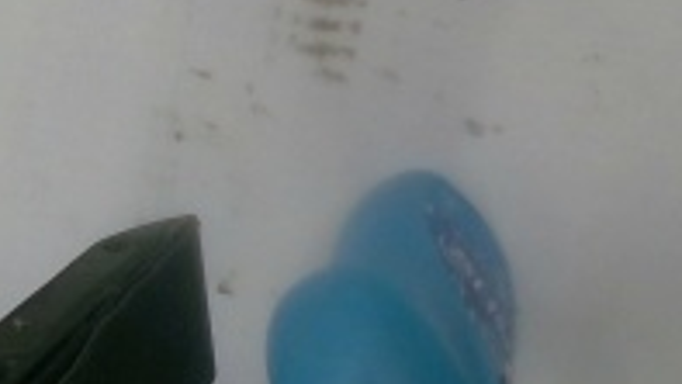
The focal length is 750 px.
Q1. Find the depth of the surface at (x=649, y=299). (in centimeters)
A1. Approx. 33.2cm

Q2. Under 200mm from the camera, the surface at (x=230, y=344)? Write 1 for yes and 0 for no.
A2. 0

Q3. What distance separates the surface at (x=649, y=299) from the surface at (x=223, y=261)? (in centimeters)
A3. Approx. 20.3cm

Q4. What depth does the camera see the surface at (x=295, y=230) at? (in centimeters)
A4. Approx. 36.2cm

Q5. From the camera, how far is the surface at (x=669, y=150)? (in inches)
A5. Approx. 12.4in

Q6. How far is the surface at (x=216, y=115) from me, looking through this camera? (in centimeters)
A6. Approx. 35.7cm

